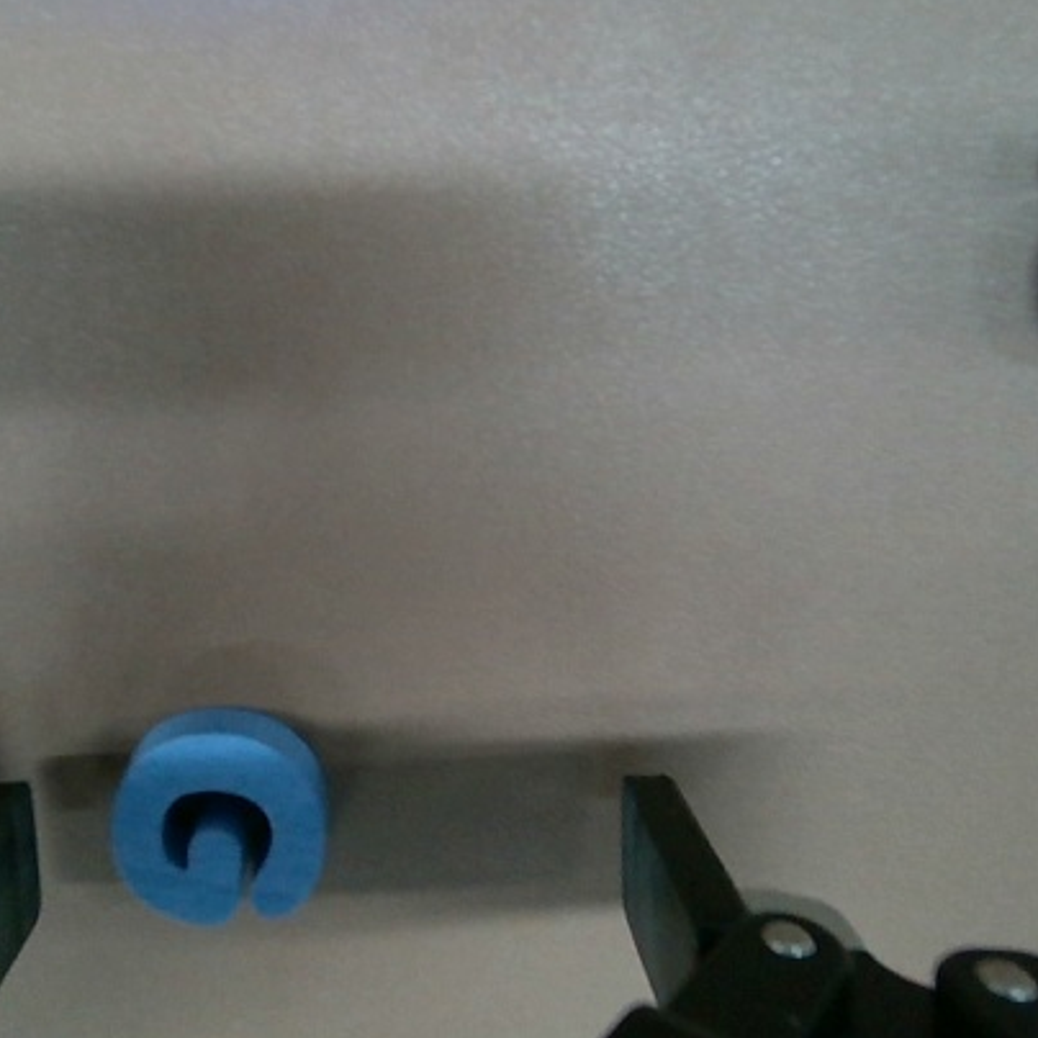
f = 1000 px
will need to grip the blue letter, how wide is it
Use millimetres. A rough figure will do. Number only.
31
